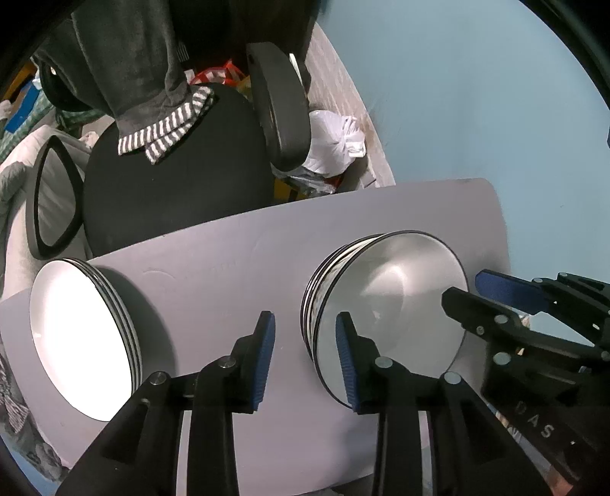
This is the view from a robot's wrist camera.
- From the camera's point of view, which is nearer: the spot at pixel <256, 192> or the spot at pixel <310, 279>?
- It looks like the spot at pixel <310, 279> is nearer.
- Which object has the greater depth, the spot at pixel <412, 128> or the spot at pixel <162, 242>?
- The spot at pixel <412, 128>.
- Give the depth of the spot at pixel <466, 359> relative to the camera. (Unit: millimetres)
- It's roughly 232 mm from the lens.
- At what distance from the camera does the spot at pixel <256, 232> appear? (Unit: millimetres)
- Its depth is about 202 mm.
- Depth reading at the spot at pixel <477, 191>? (Unit: millimetres)
- Depth: 240 mm.
- Q: distance between the spot at pixel <466, 359> and the spot at pixel <256, 192>? (Unit: millimetres)
- 438 mm or so.
